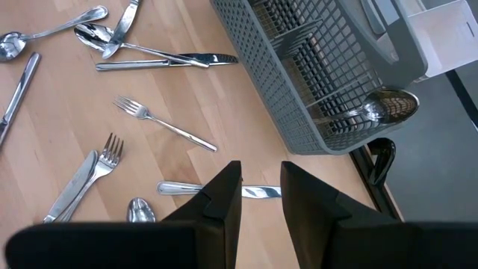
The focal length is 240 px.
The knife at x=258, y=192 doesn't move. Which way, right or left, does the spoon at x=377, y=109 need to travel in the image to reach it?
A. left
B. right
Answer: A
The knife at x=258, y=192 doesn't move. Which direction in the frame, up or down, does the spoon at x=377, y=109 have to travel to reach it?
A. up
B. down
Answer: B
